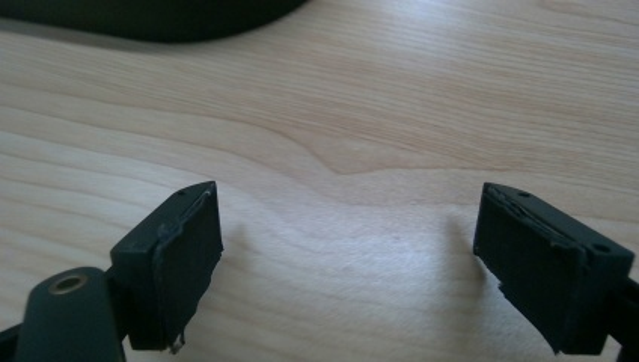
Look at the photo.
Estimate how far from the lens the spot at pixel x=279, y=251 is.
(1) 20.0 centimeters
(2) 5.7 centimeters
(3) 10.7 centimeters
3
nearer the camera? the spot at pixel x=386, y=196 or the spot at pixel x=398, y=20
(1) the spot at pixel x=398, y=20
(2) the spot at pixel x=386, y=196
2
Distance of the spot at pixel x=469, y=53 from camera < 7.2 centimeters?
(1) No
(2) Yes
1
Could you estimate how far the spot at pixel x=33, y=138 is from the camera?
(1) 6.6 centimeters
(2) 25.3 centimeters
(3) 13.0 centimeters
3
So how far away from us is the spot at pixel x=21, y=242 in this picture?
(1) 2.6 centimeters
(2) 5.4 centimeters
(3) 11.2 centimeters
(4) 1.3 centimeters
3
